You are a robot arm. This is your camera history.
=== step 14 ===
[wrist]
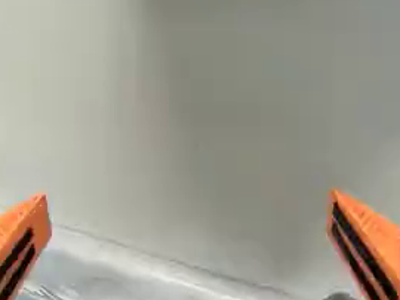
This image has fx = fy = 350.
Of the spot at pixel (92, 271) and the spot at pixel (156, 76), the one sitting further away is the spot at pixel (92, 271).
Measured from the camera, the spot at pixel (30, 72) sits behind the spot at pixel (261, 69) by 63 millimeters.
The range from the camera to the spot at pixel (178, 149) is 349 millimeters.
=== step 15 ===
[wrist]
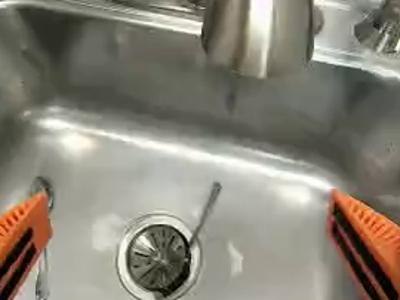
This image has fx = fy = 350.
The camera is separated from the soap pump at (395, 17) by 349 millimeters.
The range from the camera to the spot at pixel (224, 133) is 513 millimeters.
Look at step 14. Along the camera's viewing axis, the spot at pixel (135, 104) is 335 millimeters out.
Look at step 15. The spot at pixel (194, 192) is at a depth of 522 millimeters.
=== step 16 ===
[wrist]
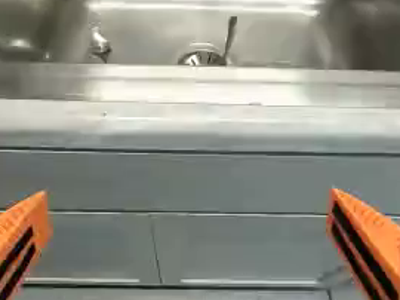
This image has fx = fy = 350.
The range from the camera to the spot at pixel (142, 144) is 298 millimeters.
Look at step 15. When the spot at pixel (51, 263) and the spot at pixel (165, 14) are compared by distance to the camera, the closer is the spot at pixel (165, 14).
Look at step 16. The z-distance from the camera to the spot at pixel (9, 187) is 367 millimeters.
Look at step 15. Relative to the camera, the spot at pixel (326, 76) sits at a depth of 393 millimeters.
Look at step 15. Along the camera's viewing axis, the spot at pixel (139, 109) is 506 millimeters out.
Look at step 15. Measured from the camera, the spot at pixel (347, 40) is 385 millimeters away.
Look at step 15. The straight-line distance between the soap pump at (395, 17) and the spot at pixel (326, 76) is 86 millimeters.
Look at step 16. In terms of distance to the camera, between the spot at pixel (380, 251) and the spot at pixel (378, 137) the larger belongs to the spot at pixel (378, 137).
